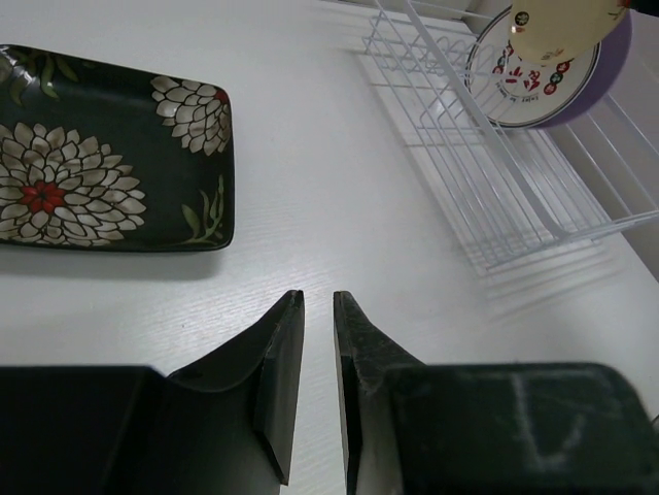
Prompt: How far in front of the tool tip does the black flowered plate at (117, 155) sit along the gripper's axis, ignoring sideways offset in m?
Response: 0.197

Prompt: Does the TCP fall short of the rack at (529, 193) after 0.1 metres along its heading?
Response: yes

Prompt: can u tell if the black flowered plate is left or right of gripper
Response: left

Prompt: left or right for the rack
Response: right

